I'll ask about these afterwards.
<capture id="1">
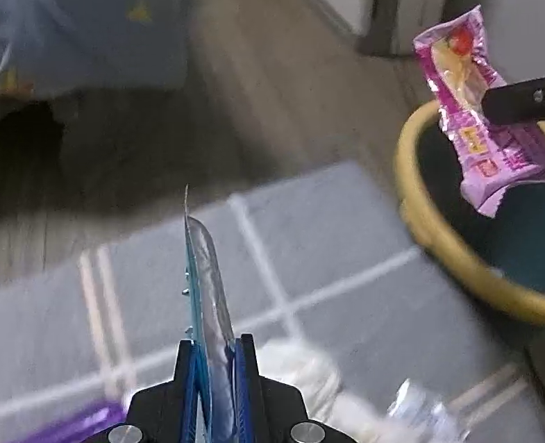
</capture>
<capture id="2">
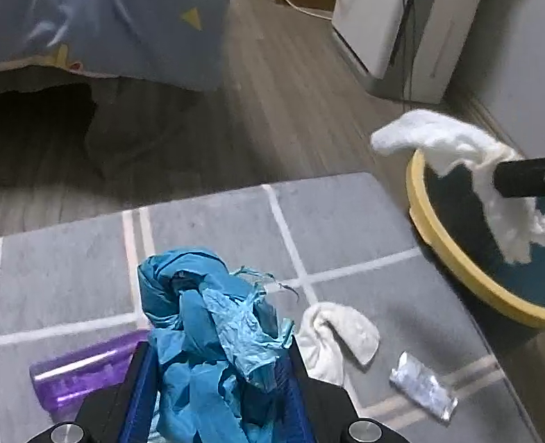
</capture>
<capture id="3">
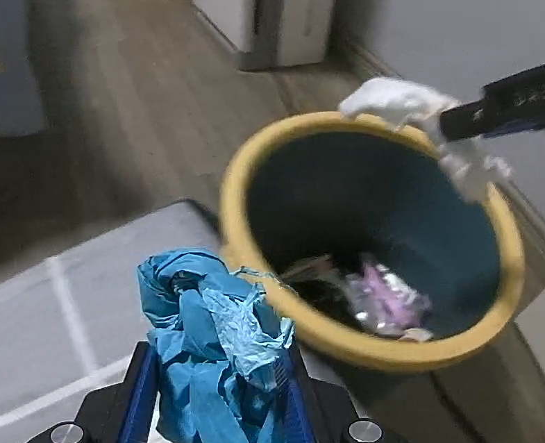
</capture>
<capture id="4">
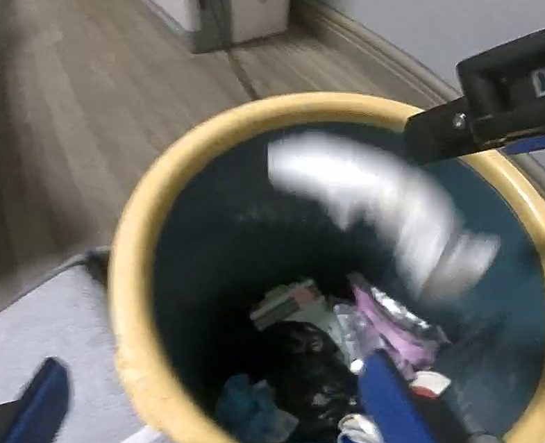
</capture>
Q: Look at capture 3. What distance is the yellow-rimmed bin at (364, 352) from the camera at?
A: The yellow-rimmed bin at (364, 352) appears at a camera distance of 25.0 centimeters.
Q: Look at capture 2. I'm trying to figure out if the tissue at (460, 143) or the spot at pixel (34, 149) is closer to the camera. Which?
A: Of the two, the tissue at (460, 143) and the spot at pixel (34, 149), the one nearest the camera is the tissue at (460, 143).
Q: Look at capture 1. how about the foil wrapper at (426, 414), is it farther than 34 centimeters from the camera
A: nope
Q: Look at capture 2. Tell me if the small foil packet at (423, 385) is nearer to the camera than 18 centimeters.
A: nope
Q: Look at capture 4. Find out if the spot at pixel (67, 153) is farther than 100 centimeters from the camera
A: nope
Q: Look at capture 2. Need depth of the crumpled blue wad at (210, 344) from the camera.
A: The crumpled blue wad at (210, 344) is at a depth of 10.3 centimeters.
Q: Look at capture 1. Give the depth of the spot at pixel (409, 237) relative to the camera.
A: The spot at pixel (409, 237) sits 33.5 centimeters from the camera.
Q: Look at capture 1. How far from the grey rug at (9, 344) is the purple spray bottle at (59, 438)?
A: Between the purple spray bottle at (59, 438) and the grey rug at (9, 344), the distance is 10.0 centimeters.
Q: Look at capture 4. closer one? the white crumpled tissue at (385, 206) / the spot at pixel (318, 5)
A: When the white crumpled tissue at (385, 206) and the spot at pixel (318, 5) are compared by distance to the camera, the closer is the white crumpled tissue at (385, 206).
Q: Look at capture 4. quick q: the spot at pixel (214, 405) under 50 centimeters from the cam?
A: yep
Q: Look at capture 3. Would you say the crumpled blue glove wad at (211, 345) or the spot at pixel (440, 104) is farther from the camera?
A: Given the crumpled blue glove wad at (211, 345) and the spot at pixel (440, 104), the farther one from the lens is the spot at pixel (440, 104).
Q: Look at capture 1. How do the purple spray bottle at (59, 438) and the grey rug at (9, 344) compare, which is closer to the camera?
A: The nearer to the camera, of the purple spray bottle at (59, 438) and the grey rug at (9, 344), is the purple spray bottle.
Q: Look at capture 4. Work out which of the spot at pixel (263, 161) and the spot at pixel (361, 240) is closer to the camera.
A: For the spot at pixel (263, 161) versus the spot at pixel (361, 240), closer to the camera is the spot at pixel (263, 161).
